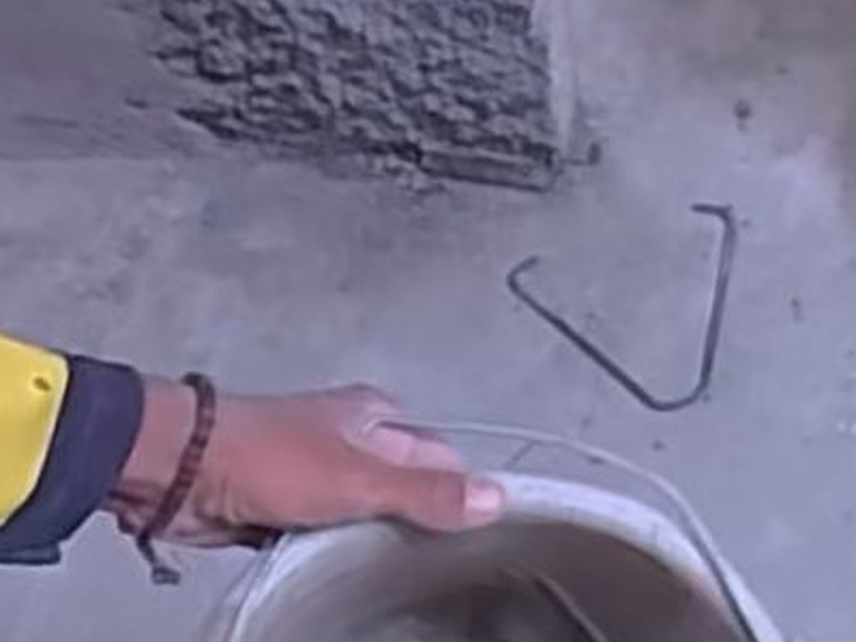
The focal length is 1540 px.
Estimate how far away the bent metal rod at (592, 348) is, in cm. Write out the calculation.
Endpoints: (504, 281), (730, 281)
Physical size ≈ 22.3 cm
Size in the image = 730 - 504 = 226 px
Depth = focal length × physical size / size in the image = 1540 × 22.3 / 226 = 152.0 cm
